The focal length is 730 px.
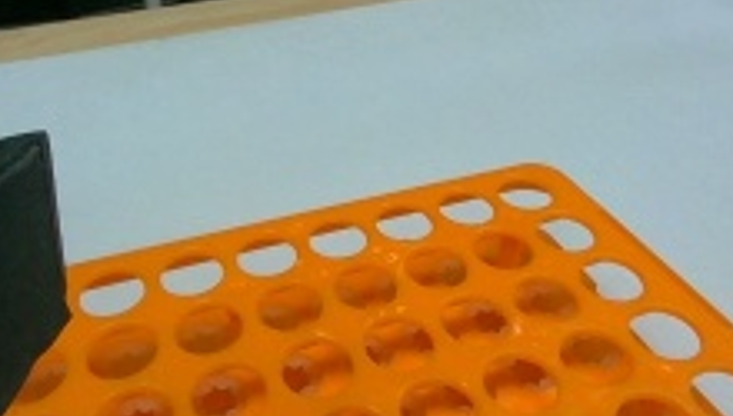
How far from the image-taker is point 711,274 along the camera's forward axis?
0.955 ft

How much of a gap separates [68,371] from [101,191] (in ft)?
0.494

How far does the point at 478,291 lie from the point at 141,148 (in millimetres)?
204

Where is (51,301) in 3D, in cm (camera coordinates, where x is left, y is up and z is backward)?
(3.8, -1.1, -8.8)

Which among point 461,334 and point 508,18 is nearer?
point 461,334

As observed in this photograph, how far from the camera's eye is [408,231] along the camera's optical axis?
0.829 ft

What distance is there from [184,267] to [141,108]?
0.181 meters

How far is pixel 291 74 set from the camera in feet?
1.348

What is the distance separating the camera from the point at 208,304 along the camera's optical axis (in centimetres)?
20.3

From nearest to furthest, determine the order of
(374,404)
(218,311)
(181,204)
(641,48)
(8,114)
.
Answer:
(374,404) < (218,311) < (181,204) < (8,114) < (641,48)

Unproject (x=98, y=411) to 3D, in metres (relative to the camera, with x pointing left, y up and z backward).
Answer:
(0.064, -0.048, -0.175)

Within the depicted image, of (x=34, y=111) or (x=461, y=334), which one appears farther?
(x=34, y=111)

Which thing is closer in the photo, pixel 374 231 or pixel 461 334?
pixel 461 334

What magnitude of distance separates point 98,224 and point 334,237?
0.363 feet

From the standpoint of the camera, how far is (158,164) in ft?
1.110

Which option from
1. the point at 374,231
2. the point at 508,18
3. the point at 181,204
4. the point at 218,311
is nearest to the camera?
the point at 218,311

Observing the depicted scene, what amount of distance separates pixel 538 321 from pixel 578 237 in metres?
0.083

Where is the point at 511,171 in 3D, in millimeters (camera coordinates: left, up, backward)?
(-51, 13, -258)

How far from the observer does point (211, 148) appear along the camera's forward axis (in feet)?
1.147

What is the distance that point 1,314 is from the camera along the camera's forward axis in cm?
7.8

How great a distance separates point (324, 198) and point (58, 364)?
155 mm

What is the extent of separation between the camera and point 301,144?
35.6 centimetres

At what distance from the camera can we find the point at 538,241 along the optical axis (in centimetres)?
22.9
